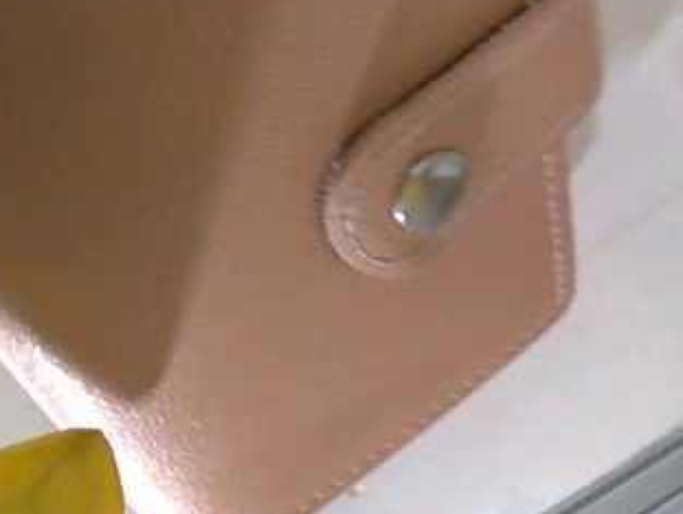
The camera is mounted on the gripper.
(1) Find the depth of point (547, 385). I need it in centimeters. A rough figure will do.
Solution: The camera is 19 centimeters from point (547, 385).
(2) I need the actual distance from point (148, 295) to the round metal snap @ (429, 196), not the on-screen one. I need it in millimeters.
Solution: 32 millimeters or so.
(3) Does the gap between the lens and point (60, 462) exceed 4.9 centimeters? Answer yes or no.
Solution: yes
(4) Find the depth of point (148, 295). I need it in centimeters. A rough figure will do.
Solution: It's roughly 9 centimeters from the lens.
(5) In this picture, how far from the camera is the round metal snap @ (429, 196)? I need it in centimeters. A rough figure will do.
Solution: 10 centimeters or so.
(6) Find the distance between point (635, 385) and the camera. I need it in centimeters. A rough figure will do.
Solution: It's 21 centimeters away.
